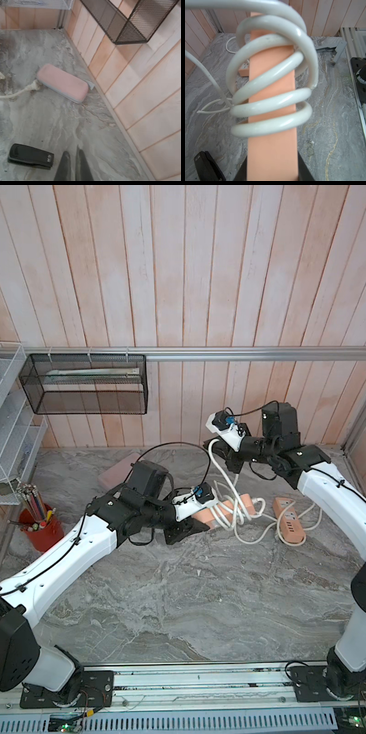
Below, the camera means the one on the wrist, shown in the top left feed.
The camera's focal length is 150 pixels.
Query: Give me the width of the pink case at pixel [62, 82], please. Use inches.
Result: 2.8 in
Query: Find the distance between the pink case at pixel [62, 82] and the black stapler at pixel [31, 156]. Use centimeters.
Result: 22.3 cm
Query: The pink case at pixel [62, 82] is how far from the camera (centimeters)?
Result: 48.8 cm
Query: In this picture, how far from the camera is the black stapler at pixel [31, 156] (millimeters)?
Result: 327 mm
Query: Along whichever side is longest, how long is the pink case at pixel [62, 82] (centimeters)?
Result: 17.3 cm
